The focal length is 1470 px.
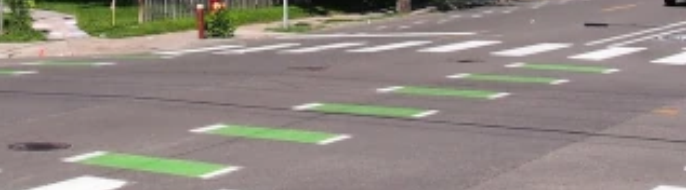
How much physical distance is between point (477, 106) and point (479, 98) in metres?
0.94

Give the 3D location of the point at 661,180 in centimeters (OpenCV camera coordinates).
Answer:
(254, 68, 1178)

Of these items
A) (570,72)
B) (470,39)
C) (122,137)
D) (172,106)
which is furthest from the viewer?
(470,39)

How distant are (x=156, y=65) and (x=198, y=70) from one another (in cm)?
133

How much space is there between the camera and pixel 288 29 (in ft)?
113

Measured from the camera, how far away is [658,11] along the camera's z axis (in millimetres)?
38017

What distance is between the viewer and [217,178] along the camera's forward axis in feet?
38.9

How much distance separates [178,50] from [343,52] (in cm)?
411

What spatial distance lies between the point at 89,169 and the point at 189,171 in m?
0.86

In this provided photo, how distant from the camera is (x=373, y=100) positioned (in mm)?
17691

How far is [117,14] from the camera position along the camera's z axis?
35977mm

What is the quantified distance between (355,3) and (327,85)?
24.9m

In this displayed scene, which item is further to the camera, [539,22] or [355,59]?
[539,22]

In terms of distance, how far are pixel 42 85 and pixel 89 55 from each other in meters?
7.62

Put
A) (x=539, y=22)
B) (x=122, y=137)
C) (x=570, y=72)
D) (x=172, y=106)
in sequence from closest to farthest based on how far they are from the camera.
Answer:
1. (x=122, y=137)
2. (x=172, y=106)
3. (x=570, y=72)
4. (x=539, y=22)

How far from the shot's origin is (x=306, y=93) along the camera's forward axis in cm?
1832

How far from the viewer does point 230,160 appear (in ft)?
41.9

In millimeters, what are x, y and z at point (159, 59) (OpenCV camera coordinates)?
(-3118, -605, 24777)

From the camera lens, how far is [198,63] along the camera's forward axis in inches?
920

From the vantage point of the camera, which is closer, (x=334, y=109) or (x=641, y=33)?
(x=334, y=109)

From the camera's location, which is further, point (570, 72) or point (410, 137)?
point (570, 72)

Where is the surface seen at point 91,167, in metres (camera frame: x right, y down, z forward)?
(-2.14, 0.62, 12.42)

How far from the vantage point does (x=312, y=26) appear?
3578 cm
